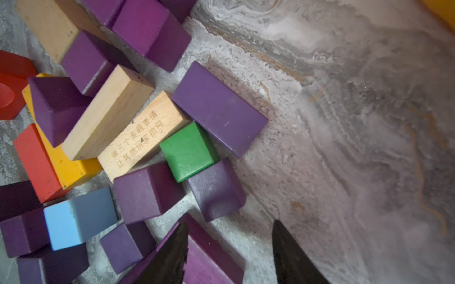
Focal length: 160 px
The blue block at (79, 216) stays put; if you carried the purple brick at (209, 260) there, would you move it right or left across the image?
left
I'm trying to figure out the layout here. Is the blue block at (79, 216) on the left or the right of the green cube at (188, 151) in the photo?
left
The blue block at (79, 216) is the goal: which vertical direction on screen gets the purple brick at (209, 260) there?
up
To reach the green cube at (188, 151) in this image, which way should the purple brick at (209, 260) go vertically?
up
